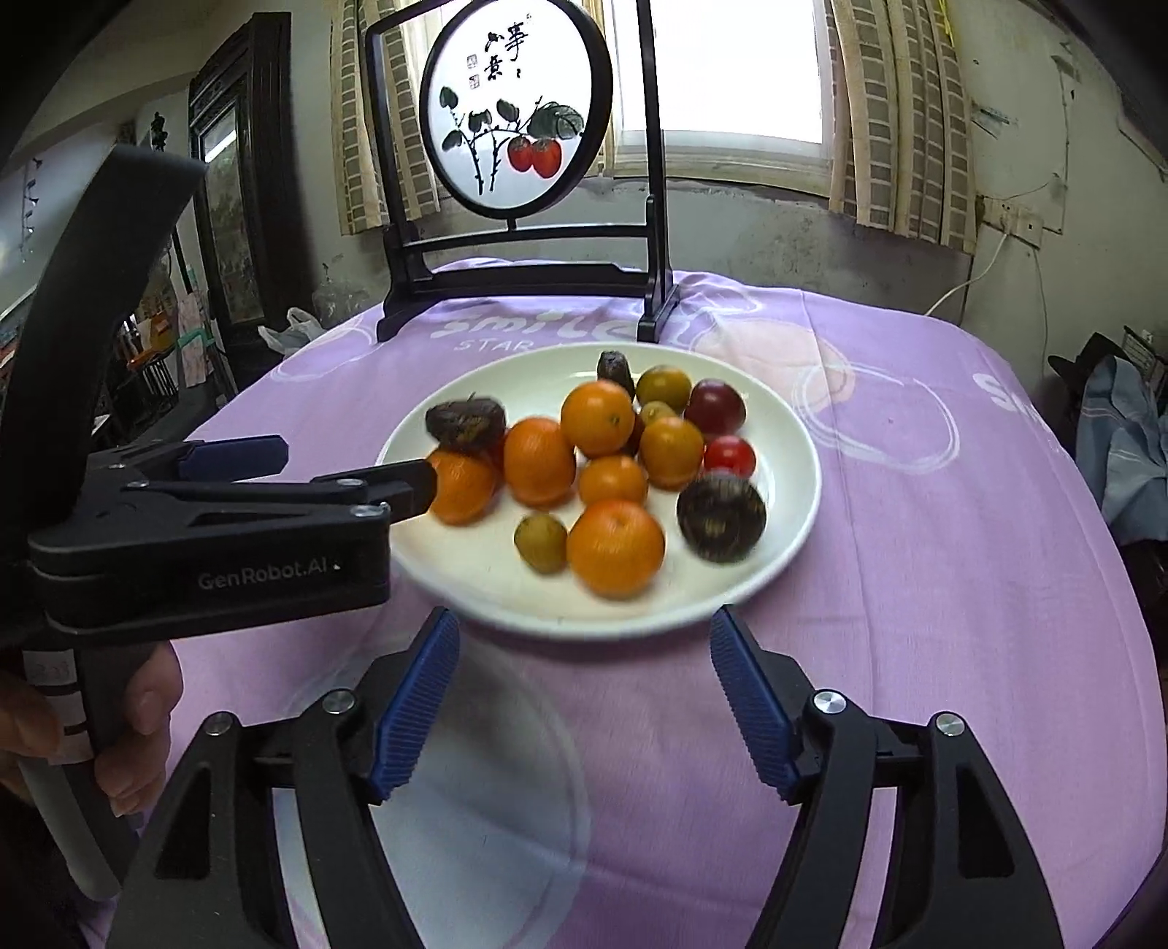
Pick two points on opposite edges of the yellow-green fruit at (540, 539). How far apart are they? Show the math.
Real size ~ 2.8 cm
Endpoints: (540, 513), (540, 573)
Size in the image = 573 - 513 = 60 px
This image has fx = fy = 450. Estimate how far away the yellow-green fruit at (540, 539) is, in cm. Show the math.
Depth = focal length * real size / size in the image = 450 * 2.8 / 60 = 21.0 cm
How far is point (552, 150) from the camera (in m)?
0.349
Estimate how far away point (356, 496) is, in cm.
9.9
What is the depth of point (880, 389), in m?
0.318
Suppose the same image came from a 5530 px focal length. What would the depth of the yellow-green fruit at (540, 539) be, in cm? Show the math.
Depth = focal length * real size / size in the image = 5530 * 2.8 / 60 = 258.1 cm
